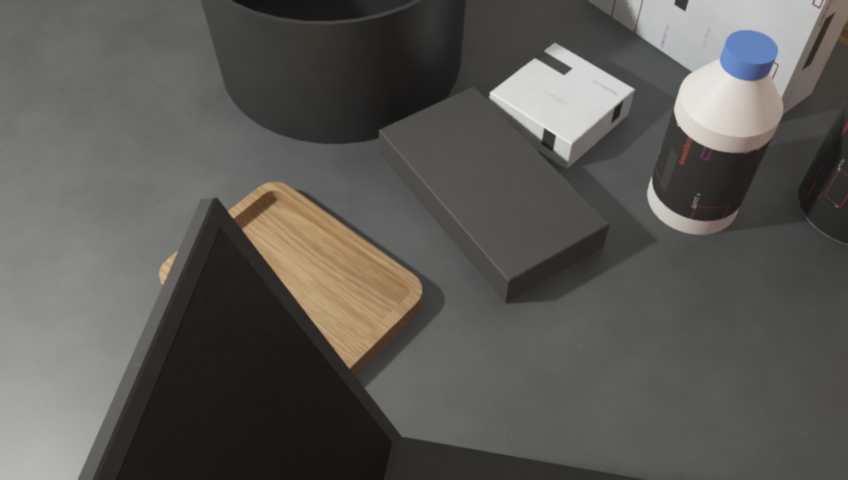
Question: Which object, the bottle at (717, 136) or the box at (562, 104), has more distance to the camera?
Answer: box

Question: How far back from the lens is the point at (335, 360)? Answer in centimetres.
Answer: 43.7

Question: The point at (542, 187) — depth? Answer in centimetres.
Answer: 59.6

